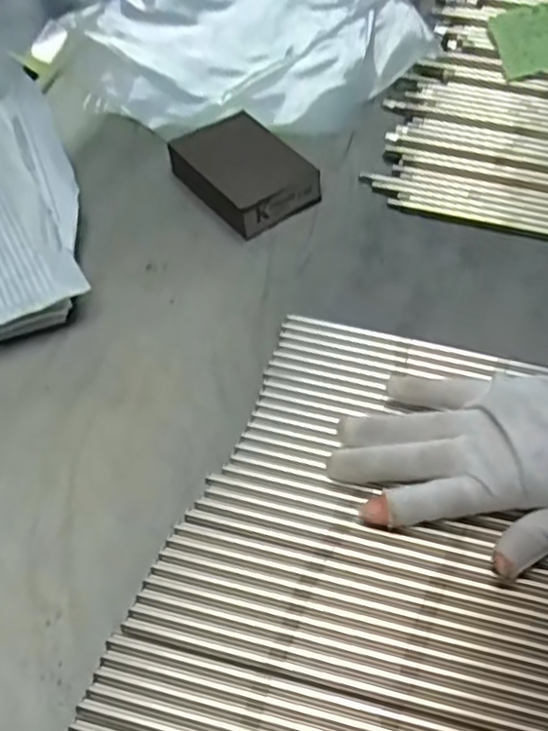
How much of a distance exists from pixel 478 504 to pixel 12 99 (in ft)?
1.669

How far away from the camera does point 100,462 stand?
365mm

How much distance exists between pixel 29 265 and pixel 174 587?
244mm

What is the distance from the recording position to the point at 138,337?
1.408 ft

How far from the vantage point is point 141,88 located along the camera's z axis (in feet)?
2.043

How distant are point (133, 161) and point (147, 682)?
1.368ft

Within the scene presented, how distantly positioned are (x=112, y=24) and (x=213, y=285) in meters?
0.356

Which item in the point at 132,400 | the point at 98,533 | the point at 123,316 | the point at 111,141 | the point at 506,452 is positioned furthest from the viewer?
the point at 111,141

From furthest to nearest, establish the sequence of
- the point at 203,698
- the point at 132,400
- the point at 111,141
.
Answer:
the point at 111,141 → the point at 132,400 → the point at 203,698

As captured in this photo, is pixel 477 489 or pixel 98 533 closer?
pixel 477 489

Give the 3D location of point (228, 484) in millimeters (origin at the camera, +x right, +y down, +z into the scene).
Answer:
(-24, 68, 342)

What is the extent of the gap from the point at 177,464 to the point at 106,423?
2.04 inches

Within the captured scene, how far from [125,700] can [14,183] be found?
38.1 cm

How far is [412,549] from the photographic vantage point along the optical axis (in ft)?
0.997

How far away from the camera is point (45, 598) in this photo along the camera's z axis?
313 mm

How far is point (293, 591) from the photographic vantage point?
294 mm

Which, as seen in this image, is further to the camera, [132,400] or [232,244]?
[232,244]

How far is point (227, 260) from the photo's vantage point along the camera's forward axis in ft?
1.559

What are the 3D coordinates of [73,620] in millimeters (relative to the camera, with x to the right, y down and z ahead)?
(-99, 128, 303)

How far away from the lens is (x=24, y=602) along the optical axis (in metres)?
0.314

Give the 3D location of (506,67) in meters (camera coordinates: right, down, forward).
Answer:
(0.195, -0.233, 0.564)

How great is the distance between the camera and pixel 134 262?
1.580 feet

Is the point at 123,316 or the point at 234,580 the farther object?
the point at 123,316
